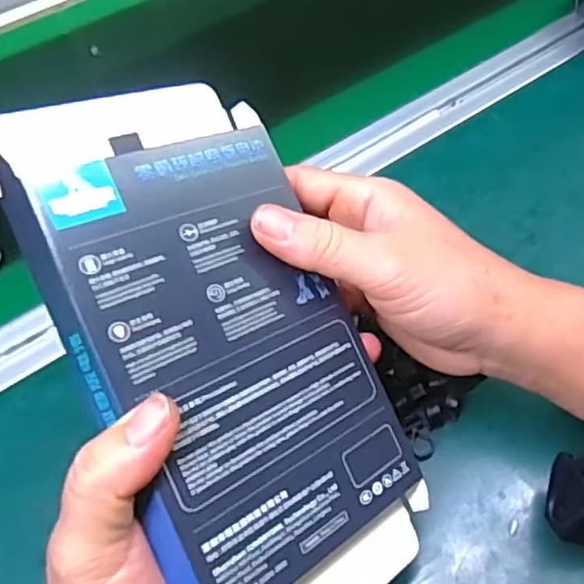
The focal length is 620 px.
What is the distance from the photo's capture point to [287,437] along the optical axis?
24.3 centimetres

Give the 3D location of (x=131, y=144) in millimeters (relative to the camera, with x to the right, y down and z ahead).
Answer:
(-62, -60, 259)

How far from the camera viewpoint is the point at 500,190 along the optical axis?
1.319ft

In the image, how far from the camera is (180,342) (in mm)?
235

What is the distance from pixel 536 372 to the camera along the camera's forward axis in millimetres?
259

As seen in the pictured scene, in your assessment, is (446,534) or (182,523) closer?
(182,523)

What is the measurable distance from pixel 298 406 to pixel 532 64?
35.9 centimetres

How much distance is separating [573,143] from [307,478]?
294 mm

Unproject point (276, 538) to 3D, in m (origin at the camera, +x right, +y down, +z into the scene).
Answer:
(-0.004, 0.085, 0.233)

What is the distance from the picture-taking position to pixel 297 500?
0.784 ft

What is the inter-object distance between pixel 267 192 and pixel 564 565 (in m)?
0.22

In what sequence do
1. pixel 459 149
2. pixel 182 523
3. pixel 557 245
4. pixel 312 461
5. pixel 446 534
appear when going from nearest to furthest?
1. pixel 182 523
2. pixel 312 461
3. pixel 446 534
4. pixel 557 245
5. pixel 459 149

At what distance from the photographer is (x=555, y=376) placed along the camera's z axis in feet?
0.84

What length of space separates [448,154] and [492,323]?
0.22 m

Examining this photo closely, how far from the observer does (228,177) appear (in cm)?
25.8

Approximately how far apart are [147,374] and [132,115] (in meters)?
0.11

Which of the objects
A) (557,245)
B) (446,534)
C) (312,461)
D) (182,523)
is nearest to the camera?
(182,523)

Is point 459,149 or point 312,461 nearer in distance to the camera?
point 312,461

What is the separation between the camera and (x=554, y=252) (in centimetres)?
37.2

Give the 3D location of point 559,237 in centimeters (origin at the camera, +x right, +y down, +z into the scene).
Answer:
(17.1, -3.5, 37.6)

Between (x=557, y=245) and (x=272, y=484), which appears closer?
(x=272, y=484)

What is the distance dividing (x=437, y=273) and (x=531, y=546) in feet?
0.50

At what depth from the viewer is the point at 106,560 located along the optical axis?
21.7 centimetres
